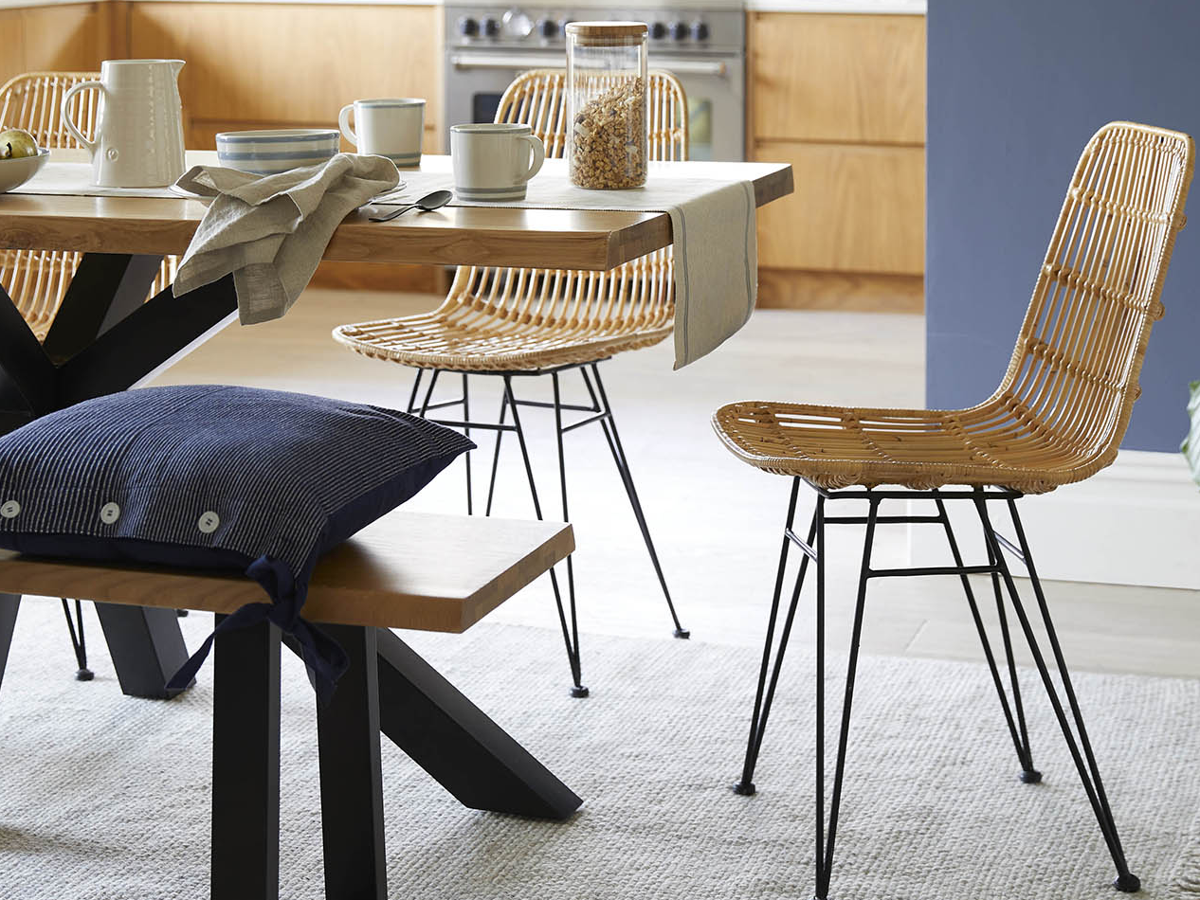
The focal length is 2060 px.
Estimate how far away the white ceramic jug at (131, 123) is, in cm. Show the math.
Edges: (123, 60), (123, 187)
Physical size parallel to the image plane ≈ 14.8 cm
Size in pixels = 187 − 60 = 127 px
Depth = focal length × physical size / size in pixels = 2060 × 14.8 / 127 = 240.1 cm
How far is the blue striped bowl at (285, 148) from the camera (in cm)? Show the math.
Edges: (216, 154), (339, 148)
Physical size parallel to the image plane ≈ 14.0 cm
Size in pixels = √((339 − 216)² + (154 − 148)²) = 123 px
Depth = focal length × physical size / size in pixels = 2060 × 14.0 / 123 = 234.5 cm
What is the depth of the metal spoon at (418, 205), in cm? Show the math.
Edges: (359, 214), (453, 198)
Physical size parallel to the image plane ≈ 10.3 cm
Size in pixels = √((453 − 359)² + (214 − 198)²) = 95 px
Depth = focal length × physical size / size in pixels = 2060 × 10.3 / 95 = 223.3 cm
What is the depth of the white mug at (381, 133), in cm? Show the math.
Edges: (338, 126), (423, 126)
Physical size parallel to the image plane ≈ 10.3 cm
Size in pixels = 423 − 338 = 85 px
Depth = focal length × physical size / size in pixels = 2060 × 10.3 / 85 = 249.6 cm
